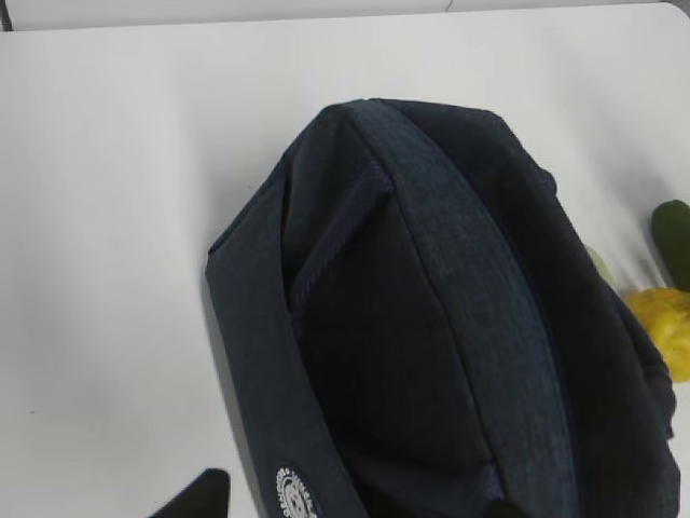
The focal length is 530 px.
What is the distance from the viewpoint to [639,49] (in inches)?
22.92

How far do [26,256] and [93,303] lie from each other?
0.047 meters

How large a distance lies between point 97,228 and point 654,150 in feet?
1.712

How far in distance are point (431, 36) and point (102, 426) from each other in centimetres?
40.8

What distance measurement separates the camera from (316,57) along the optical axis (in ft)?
1.429

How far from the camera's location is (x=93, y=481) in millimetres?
286

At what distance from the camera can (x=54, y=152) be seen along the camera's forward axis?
33.8cm

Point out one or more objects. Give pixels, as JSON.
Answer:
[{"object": "bag", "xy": [432, 323]}]

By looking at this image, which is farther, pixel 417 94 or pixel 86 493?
pixel 417 94

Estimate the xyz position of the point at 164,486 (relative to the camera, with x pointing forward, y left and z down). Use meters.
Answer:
(0.296, 0.102, 0.134)

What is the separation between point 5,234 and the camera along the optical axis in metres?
0.312

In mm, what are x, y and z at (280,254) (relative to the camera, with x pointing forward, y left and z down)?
(245, 31, 5)

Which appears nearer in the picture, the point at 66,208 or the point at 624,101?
the point at 66,208

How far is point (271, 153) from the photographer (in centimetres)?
39.4

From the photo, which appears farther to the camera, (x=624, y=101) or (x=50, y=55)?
(x=624, y=101)

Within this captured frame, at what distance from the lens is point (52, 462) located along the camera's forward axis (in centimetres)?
28.3

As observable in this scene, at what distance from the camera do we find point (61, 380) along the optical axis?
0.974 feet

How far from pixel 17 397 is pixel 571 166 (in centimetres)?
46.9
